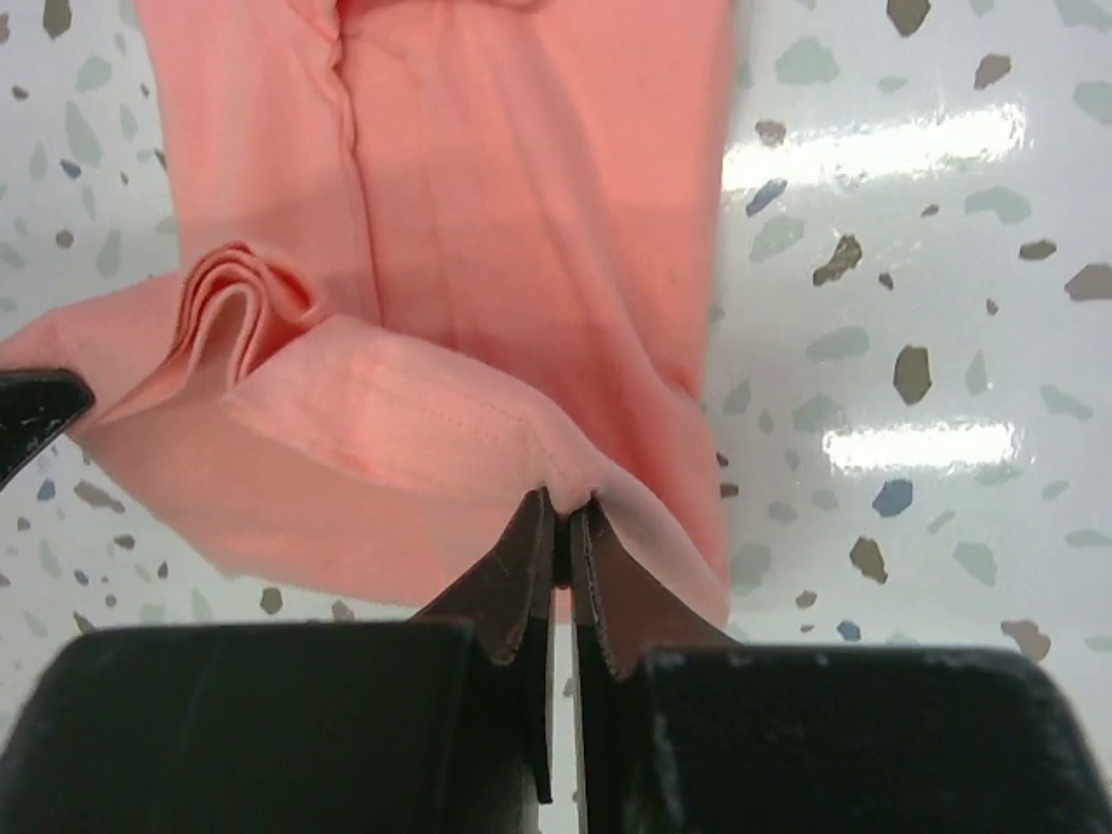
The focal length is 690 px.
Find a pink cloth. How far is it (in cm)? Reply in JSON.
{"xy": [449, 322], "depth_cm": 26.3}
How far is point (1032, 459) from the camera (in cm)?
23.3
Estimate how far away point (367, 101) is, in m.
0.26
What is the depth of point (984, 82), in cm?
21.0
